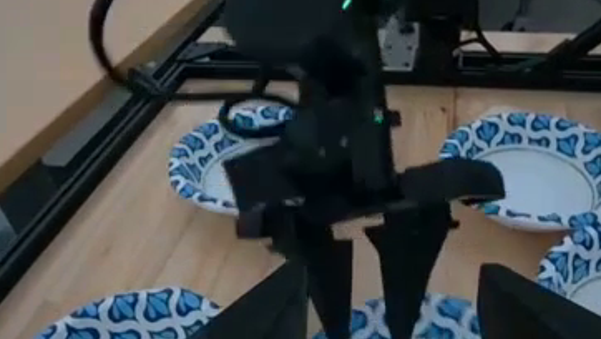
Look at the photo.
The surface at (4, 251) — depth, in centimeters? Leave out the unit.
52.5
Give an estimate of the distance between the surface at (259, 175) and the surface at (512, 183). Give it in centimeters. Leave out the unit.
34.6
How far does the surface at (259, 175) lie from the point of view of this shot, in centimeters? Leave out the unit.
29.4
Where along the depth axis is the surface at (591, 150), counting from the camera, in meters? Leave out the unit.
0.525
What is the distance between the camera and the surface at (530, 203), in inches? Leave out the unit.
20.3
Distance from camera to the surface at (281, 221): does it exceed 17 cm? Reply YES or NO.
YES
